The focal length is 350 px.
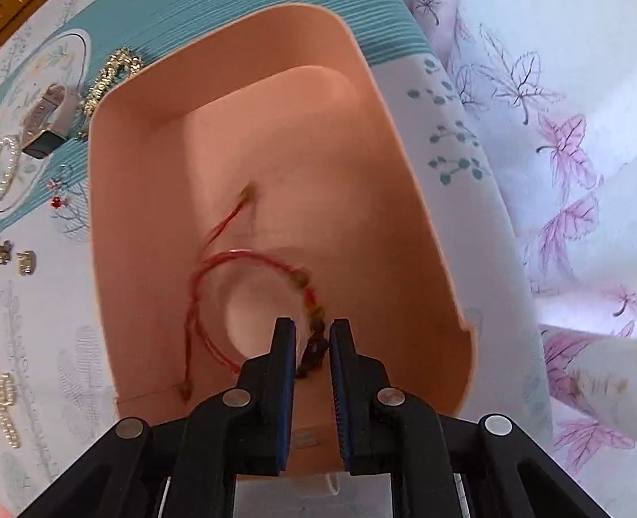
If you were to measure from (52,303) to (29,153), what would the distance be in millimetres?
126

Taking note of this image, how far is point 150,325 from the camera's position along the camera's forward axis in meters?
0.152

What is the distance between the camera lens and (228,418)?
2.70 inches

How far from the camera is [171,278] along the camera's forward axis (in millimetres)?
167

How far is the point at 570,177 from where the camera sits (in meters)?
0.282

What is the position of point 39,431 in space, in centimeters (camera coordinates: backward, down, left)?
(-19.0, 14.5, 22.6)

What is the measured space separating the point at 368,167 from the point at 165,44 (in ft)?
0.585

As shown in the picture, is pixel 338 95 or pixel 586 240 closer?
pixel 338 95

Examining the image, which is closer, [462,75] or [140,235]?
[140,235]

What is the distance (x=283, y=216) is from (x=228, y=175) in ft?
0.123

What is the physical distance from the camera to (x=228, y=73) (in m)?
0.159

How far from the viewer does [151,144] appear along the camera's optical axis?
0.577 ft

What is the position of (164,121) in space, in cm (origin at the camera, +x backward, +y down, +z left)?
(-17.4, -7.8, 8.8)

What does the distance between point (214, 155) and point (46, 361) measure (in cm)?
19.8

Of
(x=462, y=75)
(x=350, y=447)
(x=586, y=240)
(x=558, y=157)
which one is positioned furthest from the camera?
(x=462, y=75)

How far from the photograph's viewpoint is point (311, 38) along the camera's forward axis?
0.138 m

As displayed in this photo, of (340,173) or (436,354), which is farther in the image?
(340,173)

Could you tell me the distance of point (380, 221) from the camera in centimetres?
14.7

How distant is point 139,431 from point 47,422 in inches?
9.06

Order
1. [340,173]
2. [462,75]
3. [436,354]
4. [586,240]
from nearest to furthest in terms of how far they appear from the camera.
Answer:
[436,354], [340,173], [586,240], [462,75]

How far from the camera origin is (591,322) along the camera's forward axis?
0.211 m

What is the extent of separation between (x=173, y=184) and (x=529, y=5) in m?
0.282

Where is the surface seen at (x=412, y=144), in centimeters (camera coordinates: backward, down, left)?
(-15.2, -5.3, -4.4)
